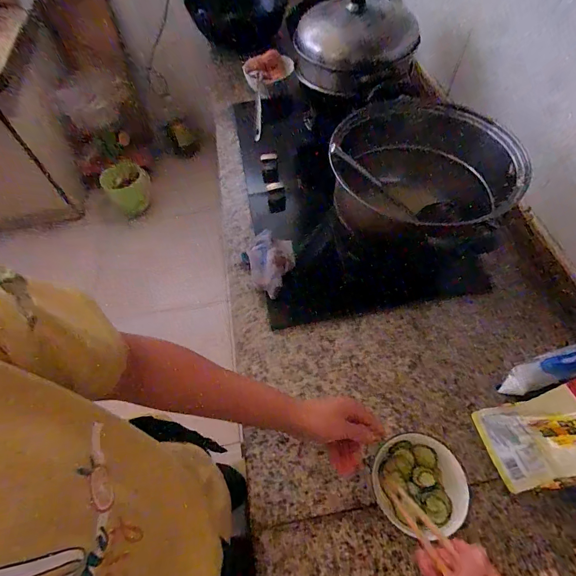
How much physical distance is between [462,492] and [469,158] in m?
0.482

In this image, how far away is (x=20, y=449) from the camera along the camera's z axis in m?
0.224

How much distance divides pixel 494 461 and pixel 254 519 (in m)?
0.345

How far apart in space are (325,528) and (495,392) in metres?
0.334

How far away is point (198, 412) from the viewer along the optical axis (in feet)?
1.349

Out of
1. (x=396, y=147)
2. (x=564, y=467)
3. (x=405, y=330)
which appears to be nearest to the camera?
(x=564, y=467)

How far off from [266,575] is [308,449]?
0.159 m

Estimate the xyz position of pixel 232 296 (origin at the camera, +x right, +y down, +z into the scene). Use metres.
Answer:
(-0.106, 0.016, 0.659)

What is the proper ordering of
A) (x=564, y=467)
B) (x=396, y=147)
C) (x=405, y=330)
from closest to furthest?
1. (x=564, y=467)
2. (x=396, y=147)
3. (x=405, y=330)

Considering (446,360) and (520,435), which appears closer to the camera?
(520,435)

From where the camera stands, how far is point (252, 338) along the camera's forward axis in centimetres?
61.6

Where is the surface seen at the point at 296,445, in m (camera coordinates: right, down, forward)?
(0.013, 0.237, 0.517)

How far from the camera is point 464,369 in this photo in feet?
1.874

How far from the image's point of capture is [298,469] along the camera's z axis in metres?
0.503

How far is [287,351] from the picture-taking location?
60.0 centimetres

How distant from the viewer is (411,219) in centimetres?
62.7

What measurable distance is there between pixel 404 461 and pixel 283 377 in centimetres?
21.6

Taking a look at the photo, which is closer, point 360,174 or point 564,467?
point 564,467

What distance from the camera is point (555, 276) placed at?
577 mm

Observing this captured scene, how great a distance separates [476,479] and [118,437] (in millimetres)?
483

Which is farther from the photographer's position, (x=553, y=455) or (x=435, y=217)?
(x=435, y=217)

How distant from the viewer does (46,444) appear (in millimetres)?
232

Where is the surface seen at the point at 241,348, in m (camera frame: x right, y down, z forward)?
(-0.082, 0.106, 0.604)
